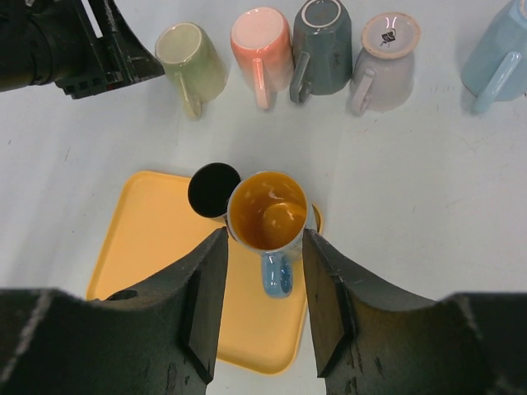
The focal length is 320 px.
The gap between the jaw tips and the light blue mug at (495, 70) is about 38.8 cm.
The gap between the jaw tips and the dark grey mug at (323, 22) is about 33.2 cm.
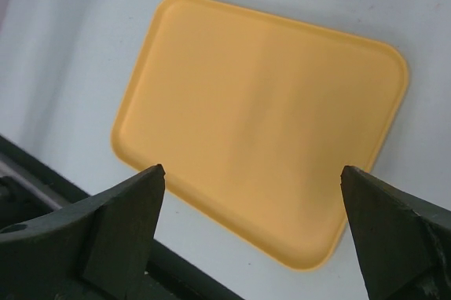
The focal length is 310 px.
The gap between the jaw tips and the yellow tray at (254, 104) is about 18.7 cm.
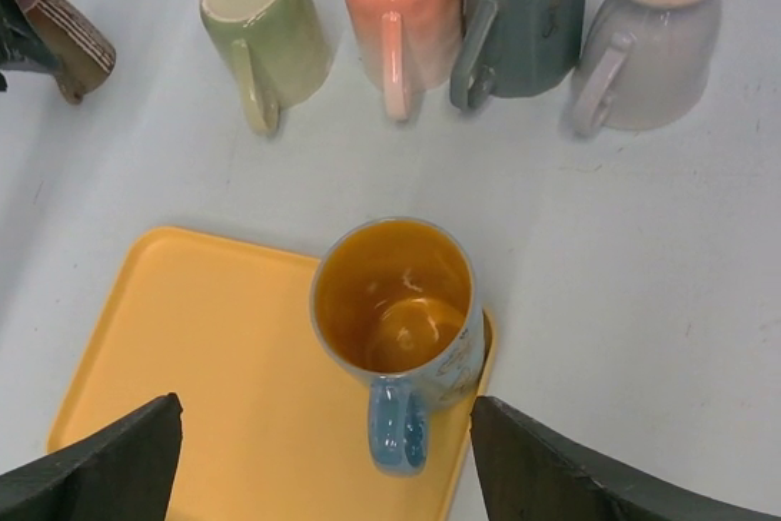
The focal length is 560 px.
The gap between the jaw tips and the yellow tray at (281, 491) is about 25.4 cm.
